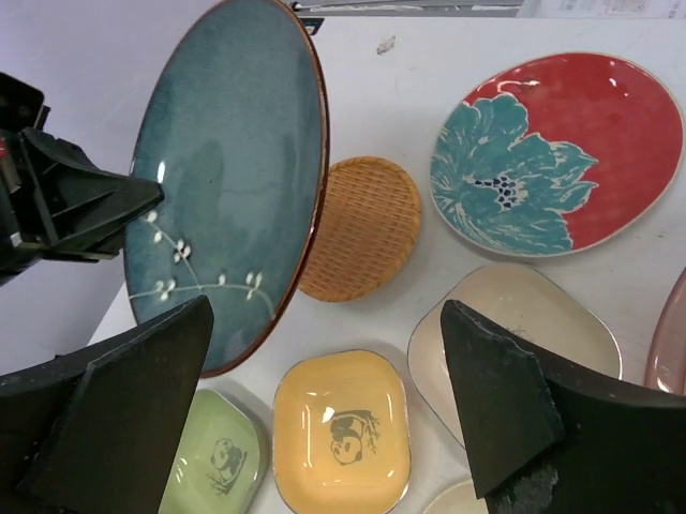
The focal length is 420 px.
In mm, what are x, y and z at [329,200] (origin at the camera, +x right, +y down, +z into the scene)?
(-17, -76, 510)

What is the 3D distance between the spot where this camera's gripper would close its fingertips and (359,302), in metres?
0.309

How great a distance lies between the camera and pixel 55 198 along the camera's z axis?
30.1 cm

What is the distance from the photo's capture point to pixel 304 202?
0.585ft

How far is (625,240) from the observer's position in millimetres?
348

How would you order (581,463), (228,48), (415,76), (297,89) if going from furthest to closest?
(415,76), (228,48), (297,89), (581,463)

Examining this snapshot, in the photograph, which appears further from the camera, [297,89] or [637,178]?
[637,178]

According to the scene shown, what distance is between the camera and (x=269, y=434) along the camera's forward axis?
457mm

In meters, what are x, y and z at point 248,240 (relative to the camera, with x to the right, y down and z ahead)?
(-0.050, -0.012, 0.222)

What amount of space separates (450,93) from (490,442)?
468 mm

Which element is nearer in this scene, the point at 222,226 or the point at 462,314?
the point at 462,314

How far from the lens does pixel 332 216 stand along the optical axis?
50.1cm

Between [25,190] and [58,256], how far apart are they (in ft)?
0.167

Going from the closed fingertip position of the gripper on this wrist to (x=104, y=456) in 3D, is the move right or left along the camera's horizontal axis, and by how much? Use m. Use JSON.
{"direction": "left", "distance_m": 0.043}

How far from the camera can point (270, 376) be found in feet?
1.584

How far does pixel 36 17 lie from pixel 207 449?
23.15 inches

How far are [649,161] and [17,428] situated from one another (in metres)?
0.424

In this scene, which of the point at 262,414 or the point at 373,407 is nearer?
the point at 373,407

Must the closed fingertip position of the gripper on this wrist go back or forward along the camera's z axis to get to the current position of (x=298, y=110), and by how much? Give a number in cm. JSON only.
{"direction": "forward", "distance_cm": 3.9}

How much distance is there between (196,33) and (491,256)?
12.01 inches

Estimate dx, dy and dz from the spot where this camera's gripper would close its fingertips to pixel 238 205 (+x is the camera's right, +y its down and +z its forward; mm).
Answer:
(-52, -49, 83)

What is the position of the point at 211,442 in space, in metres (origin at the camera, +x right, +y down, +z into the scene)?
(-0.155, 0.211, 0.489)

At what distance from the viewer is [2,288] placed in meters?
0.618

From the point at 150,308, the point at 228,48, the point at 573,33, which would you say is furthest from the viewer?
the point at 573,33

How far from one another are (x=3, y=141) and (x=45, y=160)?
0.092ft

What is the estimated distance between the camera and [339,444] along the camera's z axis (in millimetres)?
411

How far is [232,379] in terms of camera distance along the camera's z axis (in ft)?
1.676
